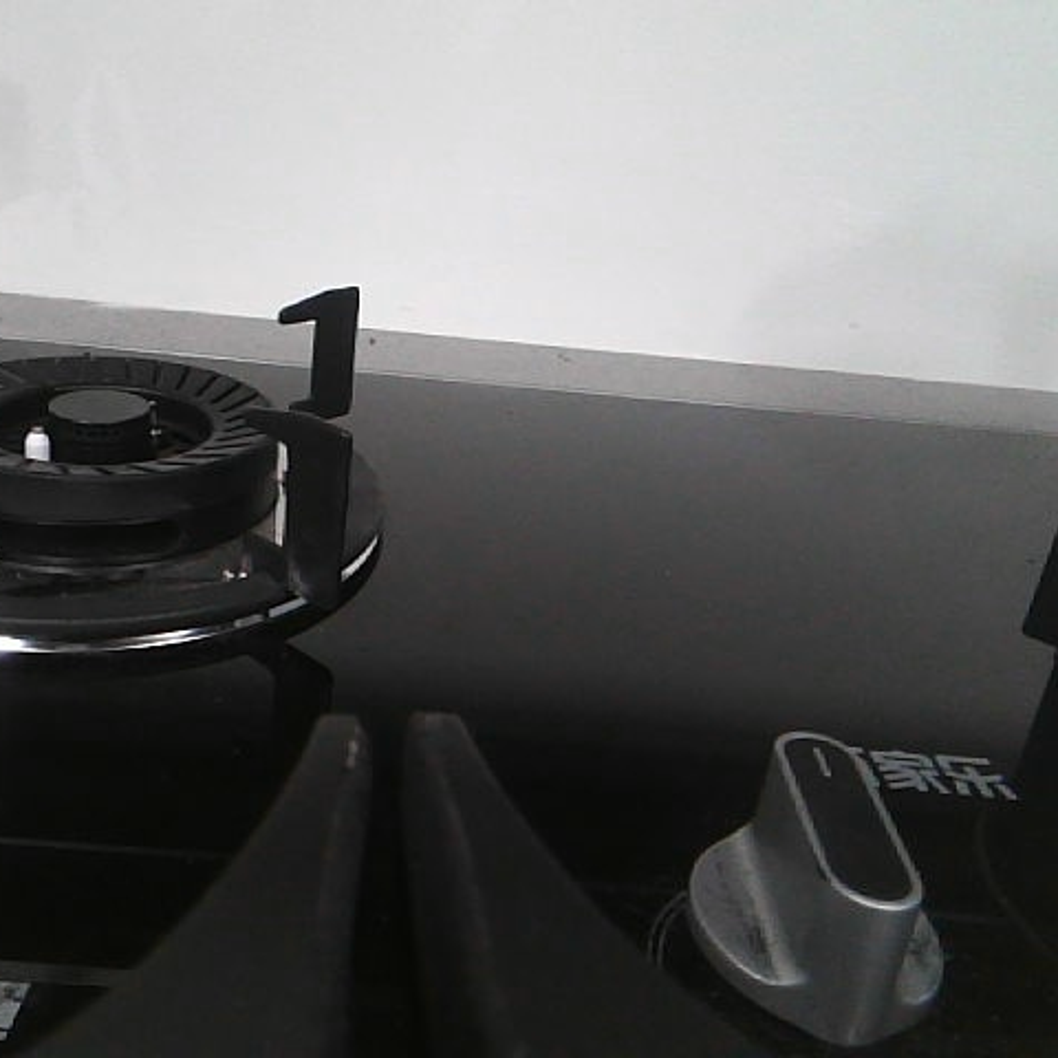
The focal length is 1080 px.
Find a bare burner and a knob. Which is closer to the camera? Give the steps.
Bare burner: at (84, 472), depth ≈ 28.8 cm
Knob: at (821, 884), depth ≈ 17.2 cm
Comparison: 17.2 < 28.8
Answer: knob
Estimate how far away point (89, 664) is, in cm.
26.9
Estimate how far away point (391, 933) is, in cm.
13.6
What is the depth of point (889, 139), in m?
0.550
